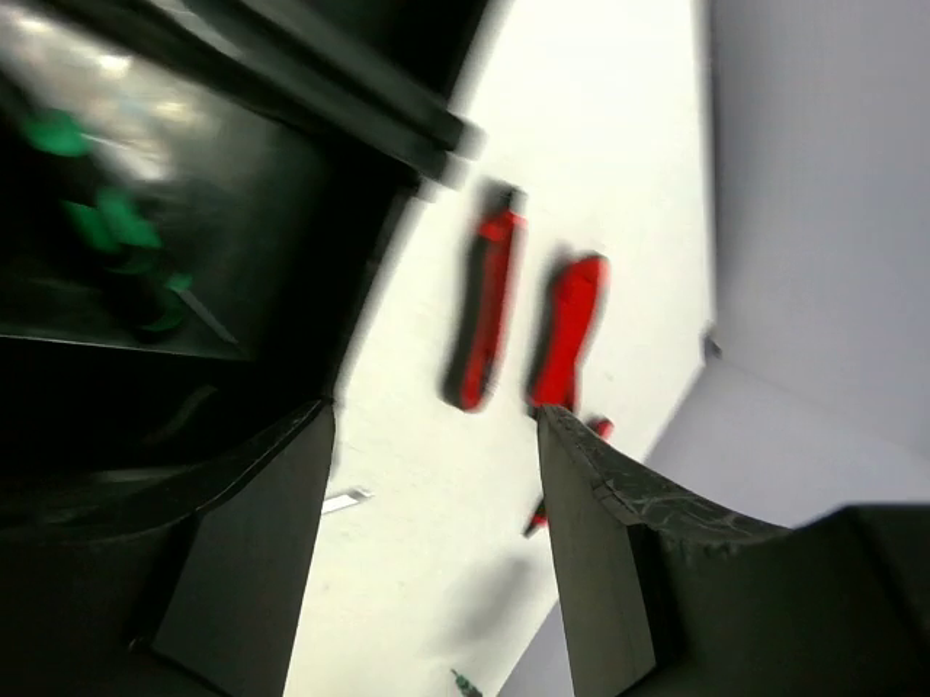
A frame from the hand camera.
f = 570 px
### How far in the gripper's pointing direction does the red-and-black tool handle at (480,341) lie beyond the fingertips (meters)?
0.15 m

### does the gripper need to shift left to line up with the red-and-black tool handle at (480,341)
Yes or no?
No

